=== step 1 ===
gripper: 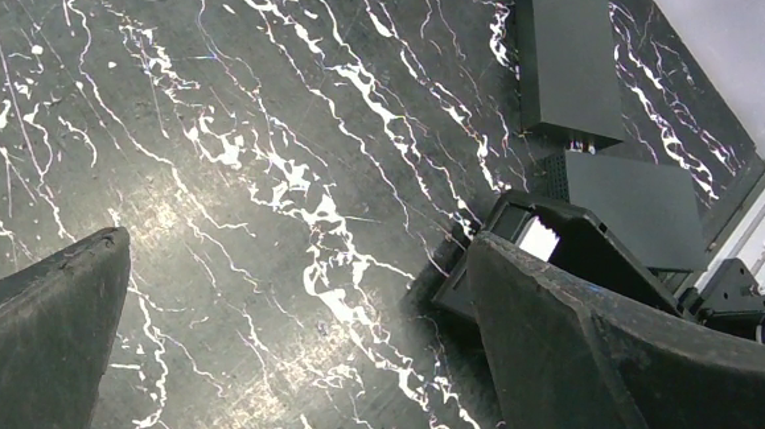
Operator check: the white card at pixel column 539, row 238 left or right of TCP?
Right
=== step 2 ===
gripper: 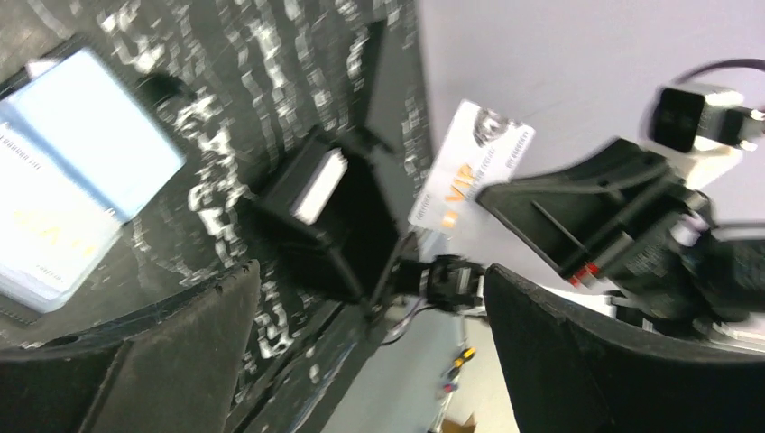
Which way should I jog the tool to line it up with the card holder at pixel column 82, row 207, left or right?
Left
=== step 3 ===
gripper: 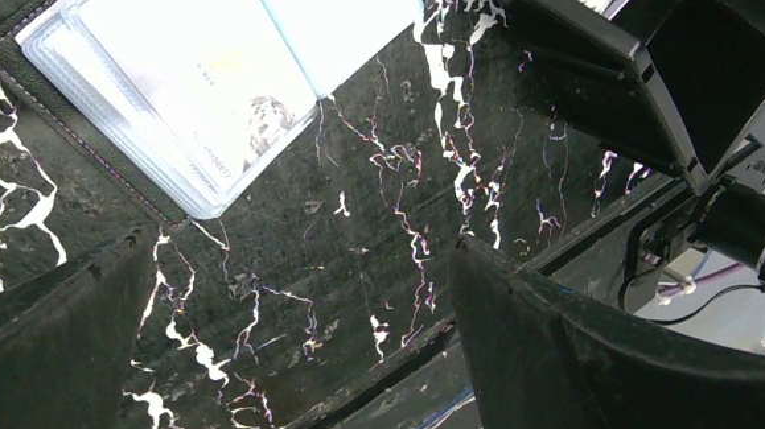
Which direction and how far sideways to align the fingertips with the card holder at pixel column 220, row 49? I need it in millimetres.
28 mm left
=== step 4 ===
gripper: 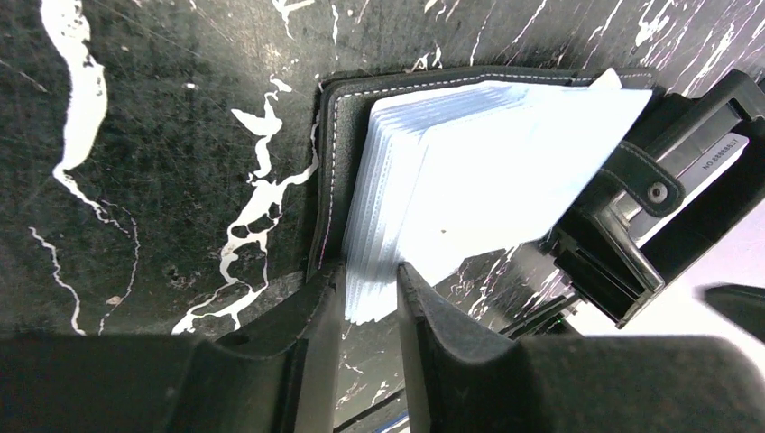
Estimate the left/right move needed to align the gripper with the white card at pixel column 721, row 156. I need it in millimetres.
204 mm right
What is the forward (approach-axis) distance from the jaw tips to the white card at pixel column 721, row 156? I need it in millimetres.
90 mm
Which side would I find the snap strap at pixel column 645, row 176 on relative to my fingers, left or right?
Right
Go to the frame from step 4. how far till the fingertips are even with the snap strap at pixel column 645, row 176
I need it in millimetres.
62 mm
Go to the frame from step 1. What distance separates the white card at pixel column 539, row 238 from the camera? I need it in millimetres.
427 mm
